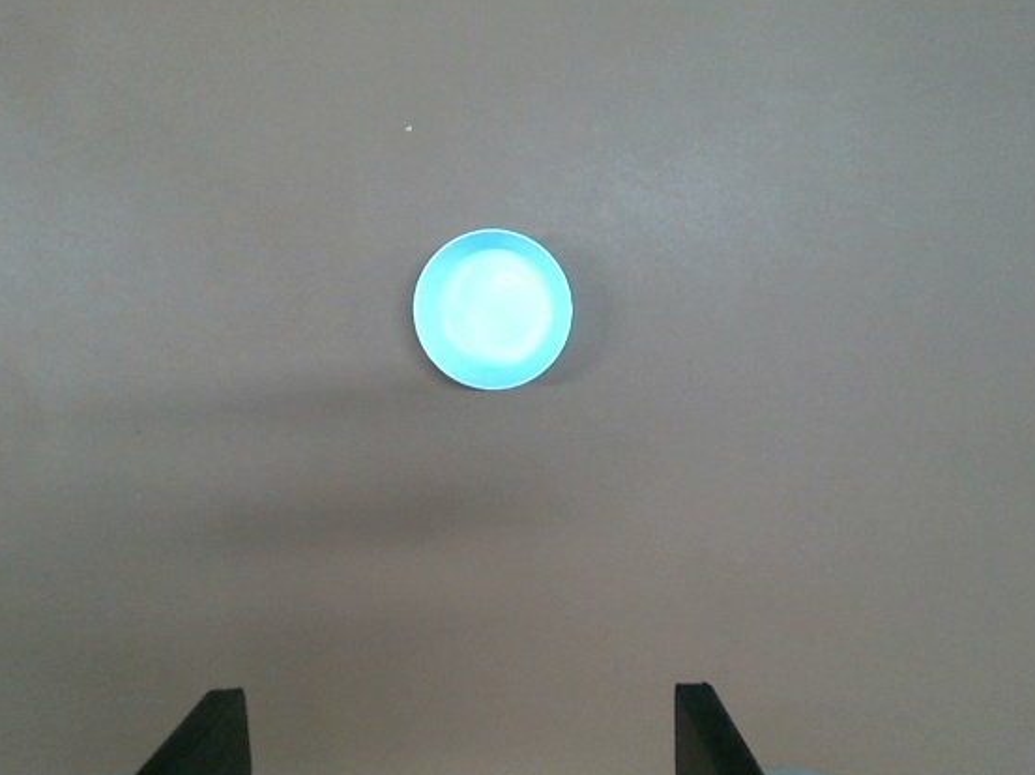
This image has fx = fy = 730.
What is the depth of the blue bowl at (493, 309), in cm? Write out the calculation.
Physical size: about 12.4 cm
Edges: (493, 229), (493, 390)
Size in the image = 390 - 229 = 161 px
Distance from the camera = focal length * physical size / size in the image = 730 * 12.4 / 161 = 56.2 cm
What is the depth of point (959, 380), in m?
0.58
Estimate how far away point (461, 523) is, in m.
0.63
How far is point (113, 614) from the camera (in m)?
0.66
